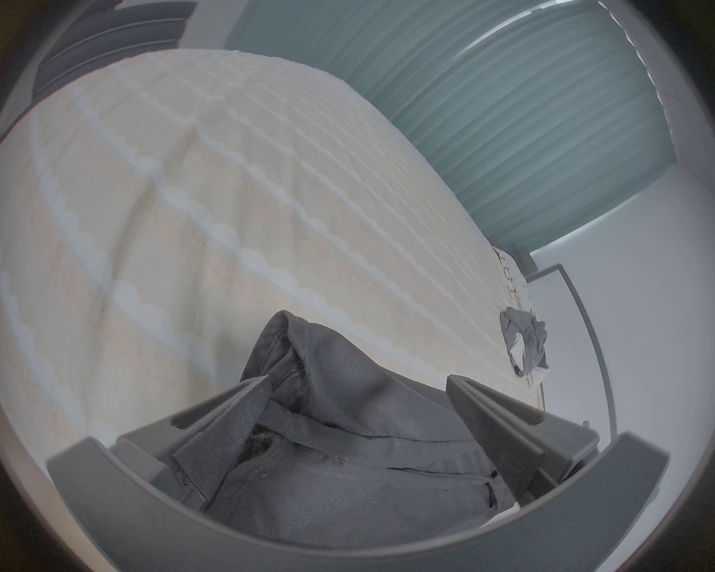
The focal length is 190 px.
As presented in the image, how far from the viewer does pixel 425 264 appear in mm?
322

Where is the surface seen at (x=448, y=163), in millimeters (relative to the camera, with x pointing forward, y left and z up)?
(1178, -673, 895)

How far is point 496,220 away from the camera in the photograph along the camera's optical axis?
137.7 centimetres

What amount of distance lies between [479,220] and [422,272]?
1.560 m

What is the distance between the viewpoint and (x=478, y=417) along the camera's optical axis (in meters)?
0.061

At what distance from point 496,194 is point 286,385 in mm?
1765

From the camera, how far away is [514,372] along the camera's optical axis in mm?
515

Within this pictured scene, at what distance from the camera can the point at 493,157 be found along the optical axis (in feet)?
3.388

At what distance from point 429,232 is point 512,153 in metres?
1.365

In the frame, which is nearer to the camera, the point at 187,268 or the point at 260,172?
the point at 187,268

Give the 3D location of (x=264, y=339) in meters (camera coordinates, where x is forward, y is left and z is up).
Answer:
(0.118, 0.060, -0.035)

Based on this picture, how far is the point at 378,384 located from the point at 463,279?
39.6 cm

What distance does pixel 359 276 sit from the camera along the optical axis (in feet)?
0.675

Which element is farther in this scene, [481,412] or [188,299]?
[188,299]

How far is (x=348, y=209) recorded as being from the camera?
0.240 m

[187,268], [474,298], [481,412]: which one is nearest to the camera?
[481,412]

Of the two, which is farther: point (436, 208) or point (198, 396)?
point (436, 208)

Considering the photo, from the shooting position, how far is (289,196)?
0.601 ft

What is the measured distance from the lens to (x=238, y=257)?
129 mm

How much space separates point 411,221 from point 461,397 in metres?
0.344

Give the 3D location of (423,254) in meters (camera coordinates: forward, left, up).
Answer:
(0.334, -0.120, 0.058)

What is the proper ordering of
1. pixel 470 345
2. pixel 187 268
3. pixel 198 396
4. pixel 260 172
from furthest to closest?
pixel 470 345
pixel 260 172
pixel 187 268
pixel 198 396

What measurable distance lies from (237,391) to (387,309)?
169 mm
